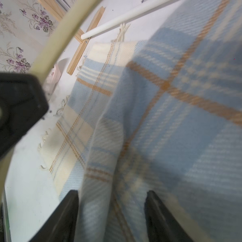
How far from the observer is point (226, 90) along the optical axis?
0.097 metres

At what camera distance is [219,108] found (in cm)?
9.7

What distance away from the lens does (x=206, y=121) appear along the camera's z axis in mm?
100

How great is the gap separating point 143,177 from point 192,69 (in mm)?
90

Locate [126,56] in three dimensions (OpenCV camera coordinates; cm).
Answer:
(0.7, -9.1, 20.6)

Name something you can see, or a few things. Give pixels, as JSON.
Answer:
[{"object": "hanger", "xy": [55, 41]}]

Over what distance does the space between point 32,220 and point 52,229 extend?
0.852 ft

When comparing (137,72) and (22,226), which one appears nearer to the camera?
(137,72)

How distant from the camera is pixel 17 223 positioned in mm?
273

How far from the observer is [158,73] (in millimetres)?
128

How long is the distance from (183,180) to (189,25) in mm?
118

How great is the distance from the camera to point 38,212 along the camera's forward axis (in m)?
0.237

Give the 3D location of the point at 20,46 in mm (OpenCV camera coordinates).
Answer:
(-431, -296, 538)

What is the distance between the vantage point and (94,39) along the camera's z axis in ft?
1.248

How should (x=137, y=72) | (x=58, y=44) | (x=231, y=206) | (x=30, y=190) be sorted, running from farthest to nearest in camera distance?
1. (x=30, y=190)
2. (x=137, y=72)
3. (x=231, y=206)
4. (x=58, y=44)

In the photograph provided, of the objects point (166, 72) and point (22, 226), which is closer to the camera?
point (166, 72)

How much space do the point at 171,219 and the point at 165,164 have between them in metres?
0.042

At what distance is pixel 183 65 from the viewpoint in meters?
0.117
